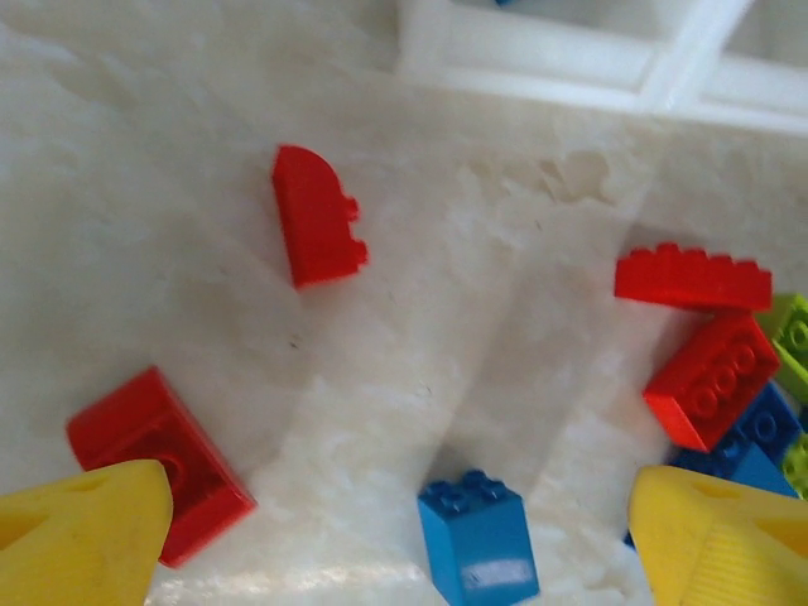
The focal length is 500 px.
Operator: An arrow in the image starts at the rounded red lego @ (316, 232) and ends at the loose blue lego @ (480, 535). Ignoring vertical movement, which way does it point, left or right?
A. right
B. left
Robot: A. right
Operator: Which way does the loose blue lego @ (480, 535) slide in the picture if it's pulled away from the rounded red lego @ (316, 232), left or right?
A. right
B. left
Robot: A. right
